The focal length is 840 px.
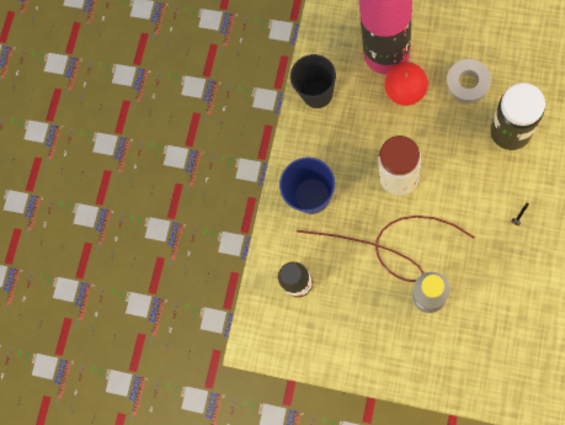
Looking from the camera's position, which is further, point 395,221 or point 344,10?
point 344,10

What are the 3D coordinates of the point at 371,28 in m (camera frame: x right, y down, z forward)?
(0.128, -0.264, 1.201)

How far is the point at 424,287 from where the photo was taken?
1.142 m

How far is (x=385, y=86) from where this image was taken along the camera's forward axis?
130.7 centimetres

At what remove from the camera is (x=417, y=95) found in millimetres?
1292

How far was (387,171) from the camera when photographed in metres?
1.202

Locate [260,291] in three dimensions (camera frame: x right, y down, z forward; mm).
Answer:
(-34, 122, 1307)

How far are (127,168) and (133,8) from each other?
0.423 m

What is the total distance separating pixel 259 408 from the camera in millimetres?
1898

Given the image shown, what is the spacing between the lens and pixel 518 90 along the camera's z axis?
46.49 inches

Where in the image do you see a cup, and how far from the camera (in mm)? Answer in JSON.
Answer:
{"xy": [307, 185], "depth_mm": 1329}

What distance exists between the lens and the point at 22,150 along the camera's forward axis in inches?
82.83

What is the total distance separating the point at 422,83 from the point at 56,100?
1.146m

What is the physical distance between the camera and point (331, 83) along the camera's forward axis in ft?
4.356

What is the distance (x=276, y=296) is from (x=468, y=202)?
33.1 cm

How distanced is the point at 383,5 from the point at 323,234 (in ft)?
1.203

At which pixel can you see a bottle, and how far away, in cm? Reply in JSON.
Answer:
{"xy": [294, 279], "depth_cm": 120.2}
